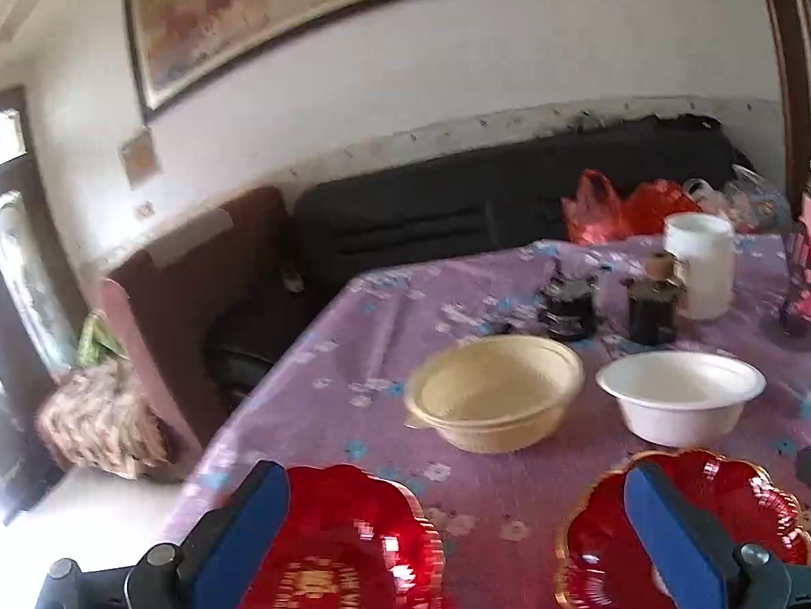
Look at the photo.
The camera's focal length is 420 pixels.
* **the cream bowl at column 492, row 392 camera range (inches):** 15.7
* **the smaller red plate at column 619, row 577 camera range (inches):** 8.3
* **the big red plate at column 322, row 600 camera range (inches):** 9.3
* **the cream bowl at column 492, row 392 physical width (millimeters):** 139
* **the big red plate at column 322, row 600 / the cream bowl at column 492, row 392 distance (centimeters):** 24.3
